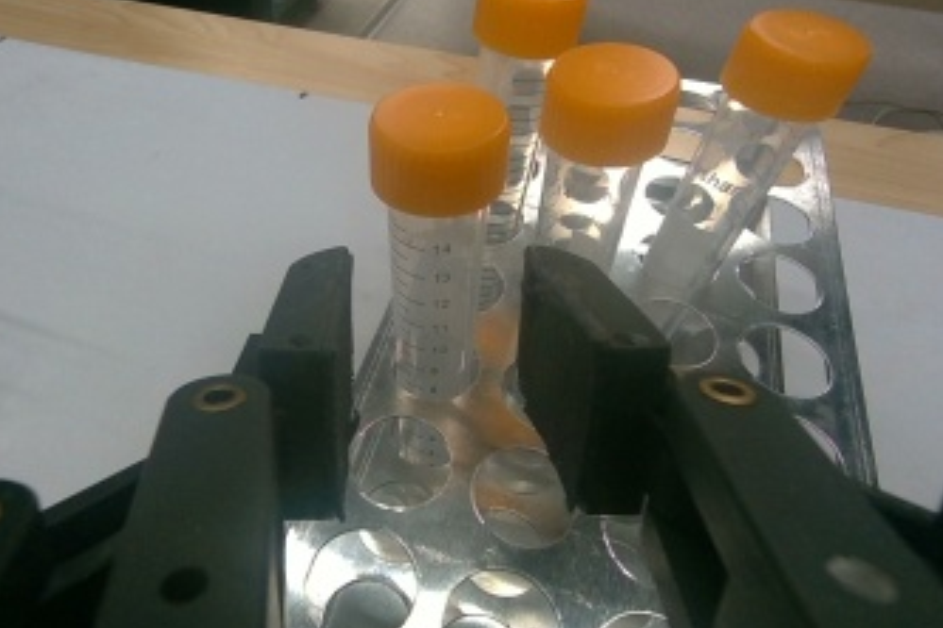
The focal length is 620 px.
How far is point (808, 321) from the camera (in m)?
0.135
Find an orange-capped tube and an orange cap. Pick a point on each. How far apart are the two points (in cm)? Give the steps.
Orange-capped tube: pixel (437, 125), depth ~ 8.7 cm
Orange cap: pixel (799, 55), depth ~ 10.2 cm
Difference across the image ~ 6.4 cm
Depth difference = 10.2 - 8.7 = 1.5 cm
Distance = sqrt(difference across the image**2 + depth difference**2) = sqrt(6.4**2 + 1.5**2) = 6.6 cm
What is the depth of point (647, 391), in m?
0.074
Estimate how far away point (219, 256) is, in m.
0.252
